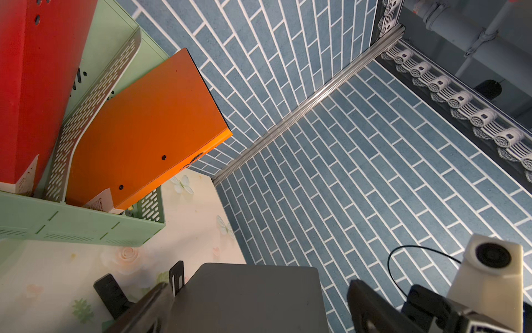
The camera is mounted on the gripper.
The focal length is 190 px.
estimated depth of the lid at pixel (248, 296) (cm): 26
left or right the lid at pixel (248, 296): left
